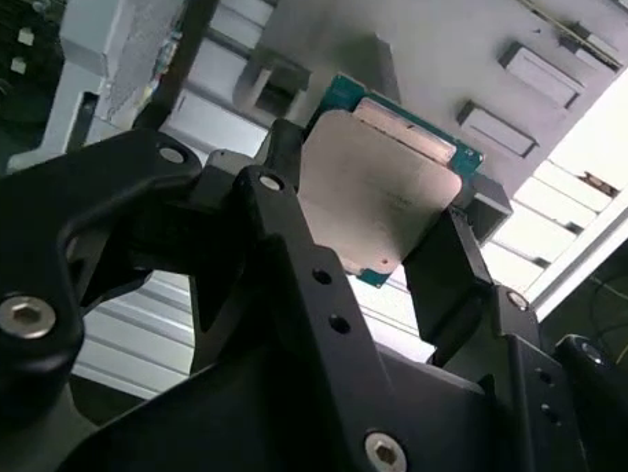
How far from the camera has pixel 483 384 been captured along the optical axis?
0.331ft

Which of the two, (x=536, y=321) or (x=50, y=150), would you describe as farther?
(x=50, y=150)

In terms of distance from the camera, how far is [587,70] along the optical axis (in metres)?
0.350

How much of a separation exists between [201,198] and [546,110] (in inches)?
12.75

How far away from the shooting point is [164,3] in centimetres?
25.1

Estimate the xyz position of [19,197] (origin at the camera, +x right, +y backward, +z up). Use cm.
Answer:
(-4.3, -8.0, 0.6)

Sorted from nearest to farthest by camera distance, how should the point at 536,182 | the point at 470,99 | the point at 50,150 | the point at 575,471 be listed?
the point at 575,471 → the point at 50,150 → the point at 470,99 → the point at 536,182

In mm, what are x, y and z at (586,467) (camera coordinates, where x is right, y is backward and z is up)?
(40, -79, -34)

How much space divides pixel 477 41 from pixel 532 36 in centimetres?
3.5

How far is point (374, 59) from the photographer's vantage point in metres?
0.324

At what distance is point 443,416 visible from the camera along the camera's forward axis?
8.5cm

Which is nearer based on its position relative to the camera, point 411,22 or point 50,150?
point 50,150

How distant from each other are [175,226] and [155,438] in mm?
50

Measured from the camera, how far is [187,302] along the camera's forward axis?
492mm

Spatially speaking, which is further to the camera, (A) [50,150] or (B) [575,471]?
(A) [50,150]

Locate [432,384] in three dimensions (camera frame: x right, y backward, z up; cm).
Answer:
(2.0, -9.0, -2.4)

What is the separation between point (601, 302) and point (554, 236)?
1.254m

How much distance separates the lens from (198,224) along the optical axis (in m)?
0.107

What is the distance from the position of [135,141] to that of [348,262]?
2.98 inches

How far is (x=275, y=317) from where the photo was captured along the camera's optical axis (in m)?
0.085

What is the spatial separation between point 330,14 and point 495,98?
125mm

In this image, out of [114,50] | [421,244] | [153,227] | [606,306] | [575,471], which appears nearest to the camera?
[575,471]

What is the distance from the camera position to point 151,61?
0.978 feet
